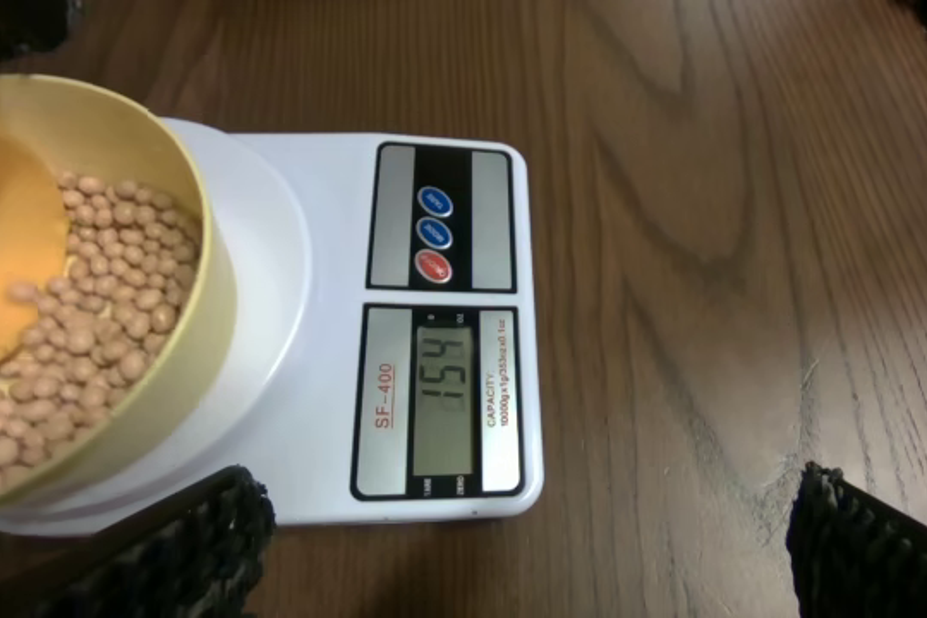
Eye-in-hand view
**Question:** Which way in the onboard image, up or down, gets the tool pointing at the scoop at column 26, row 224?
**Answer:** Up

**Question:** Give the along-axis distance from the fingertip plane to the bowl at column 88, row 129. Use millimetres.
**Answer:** About 113 millimeters

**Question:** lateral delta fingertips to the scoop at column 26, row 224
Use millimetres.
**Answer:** Left: 160 millimeters

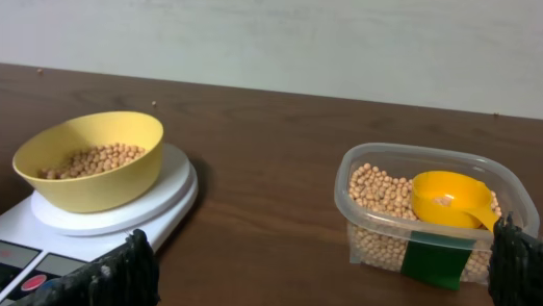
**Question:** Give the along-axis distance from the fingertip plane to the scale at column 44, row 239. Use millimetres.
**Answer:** About 154 millimeters

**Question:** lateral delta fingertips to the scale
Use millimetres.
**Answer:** Left: 235 millimeters

